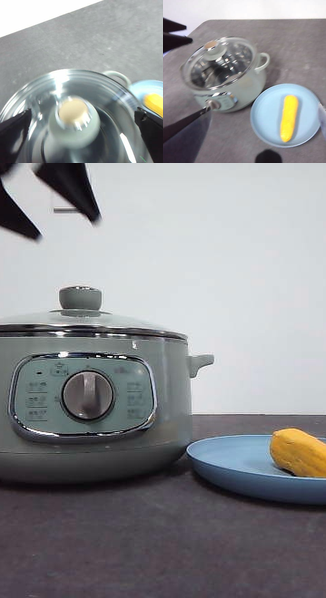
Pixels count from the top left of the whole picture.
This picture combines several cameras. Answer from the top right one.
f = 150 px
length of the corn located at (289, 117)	12.9 cm
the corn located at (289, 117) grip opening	3.7 cm
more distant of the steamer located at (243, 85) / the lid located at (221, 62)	the lid
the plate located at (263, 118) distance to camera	45.3 cm
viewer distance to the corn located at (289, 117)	40.3 cm
